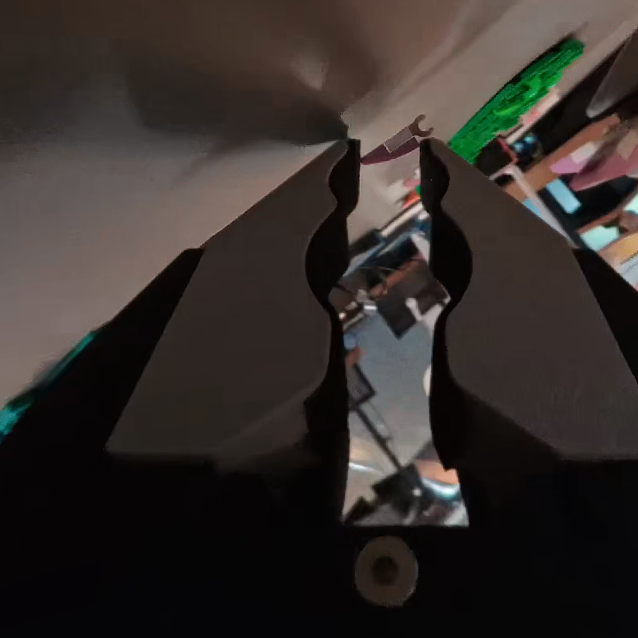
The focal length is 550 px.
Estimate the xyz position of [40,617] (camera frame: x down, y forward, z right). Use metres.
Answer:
(0.024, 0.059, -0.023)

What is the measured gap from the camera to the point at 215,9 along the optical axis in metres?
0.060

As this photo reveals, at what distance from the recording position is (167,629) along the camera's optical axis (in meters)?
0.056

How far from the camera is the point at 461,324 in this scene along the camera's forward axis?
81mm

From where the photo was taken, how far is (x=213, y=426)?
7.4cm

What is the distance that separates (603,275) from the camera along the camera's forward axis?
85 millimetres

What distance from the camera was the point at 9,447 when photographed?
0.247ft

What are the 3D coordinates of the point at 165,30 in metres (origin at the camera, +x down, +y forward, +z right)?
(-0.033, 0.059, -0.017)

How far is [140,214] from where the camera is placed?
0.106m

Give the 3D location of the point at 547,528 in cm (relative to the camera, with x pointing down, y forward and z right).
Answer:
(2.0, 6.0, 2.4)

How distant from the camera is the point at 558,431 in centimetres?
6.8

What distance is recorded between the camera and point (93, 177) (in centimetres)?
8.2
